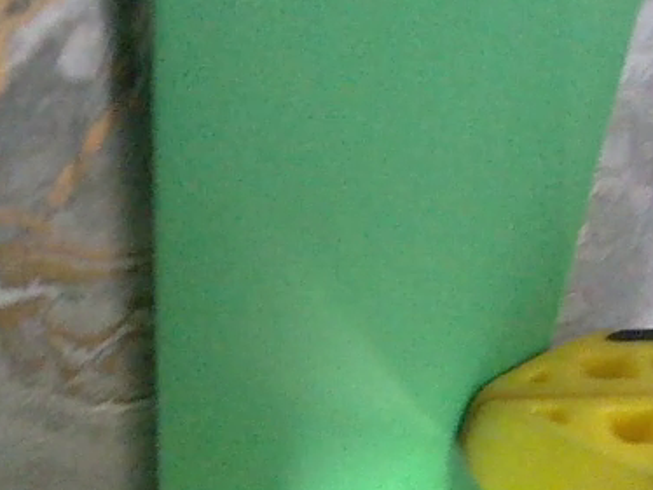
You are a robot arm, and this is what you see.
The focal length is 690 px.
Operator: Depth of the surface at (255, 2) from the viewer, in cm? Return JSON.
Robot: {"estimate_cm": 6.6}
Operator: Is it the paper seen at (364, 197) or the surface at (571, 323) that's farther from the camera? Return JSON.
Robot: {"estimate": "surface at (571, 323)"}
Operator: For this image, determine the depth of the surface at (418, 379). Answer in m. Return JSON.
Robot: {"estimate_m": 0.114}
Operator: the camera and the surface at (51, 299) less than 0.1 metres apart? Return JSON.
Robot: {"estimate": true}
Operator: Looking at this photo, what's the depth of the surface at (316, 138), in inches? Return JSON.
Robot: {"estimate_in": 3.1}
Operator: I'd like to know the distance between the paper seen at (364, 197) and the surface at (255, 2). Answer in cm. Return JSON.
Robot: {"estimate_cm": 2.9}
